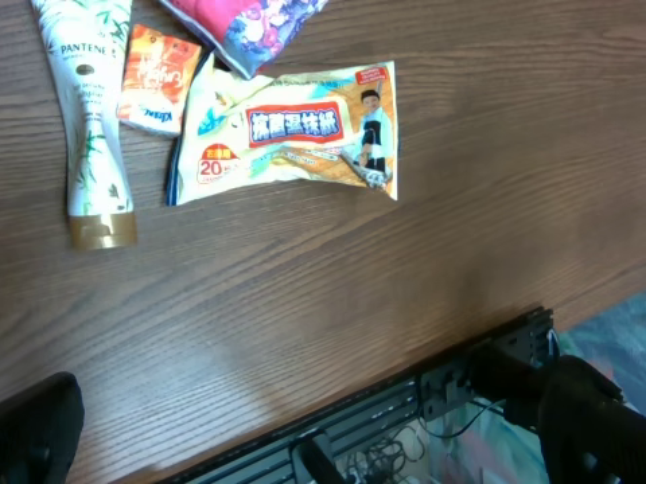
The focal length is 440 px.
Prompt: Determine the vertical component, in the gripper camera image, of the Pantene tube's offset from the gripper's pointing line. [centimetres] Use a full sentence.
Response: For the arm to point straight at the Pantene tube, its up/down shift in the gripper's own frame is 0.6 centimetres up.

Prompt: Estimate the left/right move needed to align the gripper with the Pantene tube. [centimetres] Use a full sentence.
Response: Relative to the jaws, the side-to-side position of the Pantene tube is 14.8 centimetres left.

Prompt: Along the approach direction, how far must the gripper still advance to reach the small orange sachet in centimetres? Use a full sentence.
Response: Ignoring sideways offset, the small orange sachet is ahead of the fingertips along the gripper's pointing direction by 29.5 centimetres.

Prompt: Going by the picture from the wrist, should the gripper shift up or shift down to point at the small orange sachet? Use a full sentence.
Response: Pointing the TCP at the small orange sachet means moving it in the image up.

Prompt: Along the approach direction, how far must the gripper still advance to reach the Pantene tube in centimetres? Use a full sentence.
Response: Only counting the approach direction, the Pantene tube is forward of the fingertip plane by 23.9 centimetres.

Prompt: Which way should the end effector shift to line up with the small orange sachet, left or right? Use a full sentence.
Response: In the photo, the small orange sachet is found to the left of the gripper.

